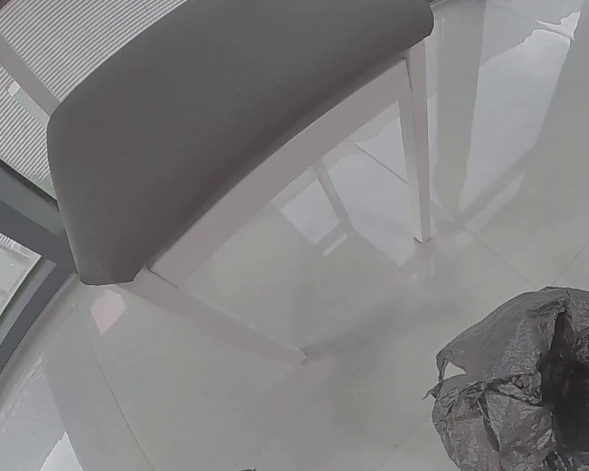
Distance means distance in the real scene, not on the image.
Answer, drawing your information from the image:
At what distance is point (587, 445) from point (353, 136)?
77.9 cm

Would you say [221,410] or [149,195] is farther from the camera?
[221,410]

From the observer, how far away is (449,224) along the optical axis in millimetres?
638

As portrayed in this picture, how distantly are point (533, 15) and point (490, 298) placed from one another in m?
1.053

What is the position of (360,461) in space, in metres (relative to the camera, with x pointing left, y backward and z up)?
(-0.090, -0.488, -0.369)

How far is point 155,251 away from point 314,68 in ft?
0.595

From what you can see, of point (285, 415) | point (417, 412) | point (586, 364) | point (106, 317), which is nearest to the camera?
point (586, 364)

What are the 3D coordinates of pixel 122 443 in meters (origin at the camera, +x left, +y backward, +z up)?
(0.404, -0.666, -0.420)

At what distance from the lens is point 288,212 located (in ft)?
2.570

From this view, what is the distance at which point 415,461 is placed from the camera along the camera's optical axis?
45.4 centimetres

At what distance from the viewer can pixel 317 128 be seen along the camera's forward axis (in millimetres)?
322

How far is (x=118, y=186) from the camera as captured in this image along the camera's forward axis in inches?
10.62

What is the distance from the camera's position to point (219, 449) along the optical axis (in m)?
0.586

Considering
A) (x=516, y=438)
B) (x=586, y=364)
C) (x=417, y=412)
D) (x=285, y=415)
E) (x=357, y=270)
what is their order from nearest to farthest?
(x=516, y=438), (x=586, y=364), (x=417, y=412), (x=285, y=415), (x=357, y=270)

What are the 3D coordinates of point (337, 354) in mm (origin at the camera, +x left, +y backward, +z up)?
(-69, -591, -210)

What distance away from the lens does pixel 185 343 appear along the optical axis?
2.357ft

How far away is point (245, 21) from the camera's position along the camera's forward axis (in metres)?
0.348

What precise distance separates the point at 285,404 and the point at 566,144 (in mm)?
832

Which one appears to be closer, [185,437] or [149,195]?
[149,195]

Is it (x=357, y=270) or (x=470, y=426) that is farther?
(x=357, y=270)

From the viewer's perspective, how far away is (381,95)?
34.1 cm

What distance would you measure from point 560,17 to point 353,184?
100.0cm

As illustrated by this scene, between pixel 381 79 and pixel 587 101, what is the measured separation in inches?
30.27
